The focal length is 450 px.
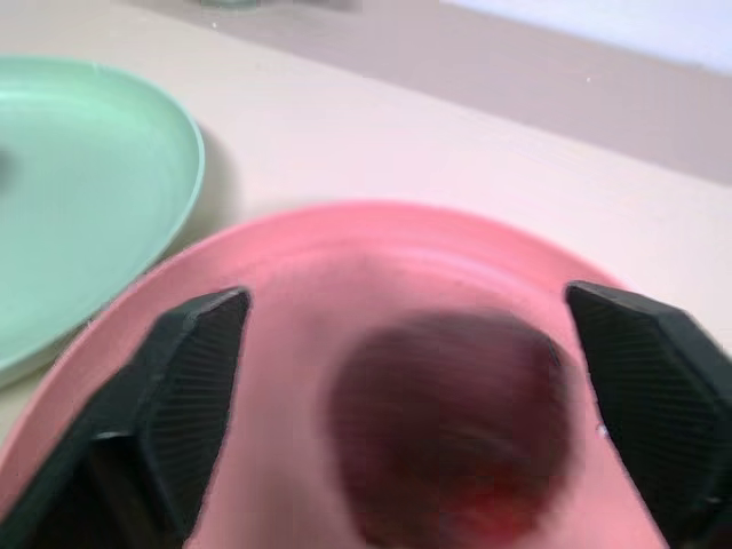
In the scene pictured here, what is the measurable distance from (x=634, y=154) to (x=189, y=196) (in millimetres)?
256

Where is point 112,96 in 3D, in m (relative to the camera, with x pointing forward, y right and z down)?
(0.218, -0.120, -0.086)

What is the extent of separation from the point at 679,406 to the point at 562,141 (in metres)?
0.243

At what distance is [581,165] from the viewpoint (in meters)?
0.256

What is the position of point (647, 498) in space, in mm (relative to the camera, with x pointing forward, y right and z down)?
(73, 47, 37)

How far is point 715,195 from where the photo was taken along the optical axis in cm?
24.9

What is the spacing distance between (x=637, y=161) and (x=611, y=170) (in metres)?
0.025

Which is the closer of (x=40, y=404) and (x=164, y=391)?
(x=164, y=391)

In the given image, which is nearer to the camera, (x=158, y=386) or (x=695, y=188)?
(x=158, y=386)

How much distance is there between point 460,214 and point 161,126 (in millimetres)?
142

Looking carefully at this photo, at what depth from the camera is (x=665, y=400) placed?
68 mm

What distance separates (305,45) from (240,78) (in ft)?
0.240

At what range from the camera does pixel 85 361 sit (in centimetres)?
12.4

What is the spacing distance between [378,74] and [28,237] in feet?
0.755

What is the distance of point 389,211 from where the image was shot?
18.1 centimetres

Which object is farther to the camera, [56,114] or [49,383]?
[56,114]

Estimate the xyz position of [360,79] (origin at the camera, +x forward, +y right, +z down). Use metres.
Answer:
(0.300, 0.001, -0.129)

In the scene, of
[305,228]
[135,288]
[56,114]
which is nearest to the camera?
[135,288]

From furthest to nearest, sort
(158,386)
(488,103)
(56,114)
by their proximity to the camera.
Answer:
(488,103)
(56,114)
(158,386)

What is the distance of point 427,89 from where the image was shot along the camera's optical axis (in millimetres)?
301

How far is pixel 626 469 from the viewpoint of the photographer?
79mm

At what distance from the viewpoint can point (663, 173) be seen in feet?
0.852

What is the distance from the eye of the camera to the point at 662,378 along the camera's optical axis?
0.069 metres
